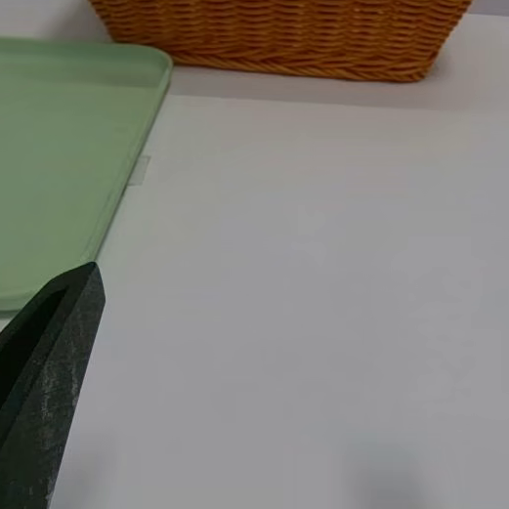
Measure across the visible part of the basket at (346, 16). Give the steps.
Real span ≈ 23.6 cm
Opposite edges: (101, 18), (459, 18)
Apparent span = 459 - 101 = 358 px
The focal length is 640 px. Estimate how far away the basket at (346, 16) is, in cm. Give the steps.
Distance = focal length * real span / apparent span = 640 * 23.6 / 358 = 42.2 cm
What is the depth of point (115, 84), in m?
0.41
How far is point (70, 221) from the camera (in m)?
0.30
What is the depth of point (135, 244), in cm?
29.5
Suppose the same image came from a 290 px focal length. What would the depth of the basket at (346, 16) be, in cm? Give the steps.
Distance = focal length * real span / apparent span = 290 * 23.6 / 358 = 19.1 cm
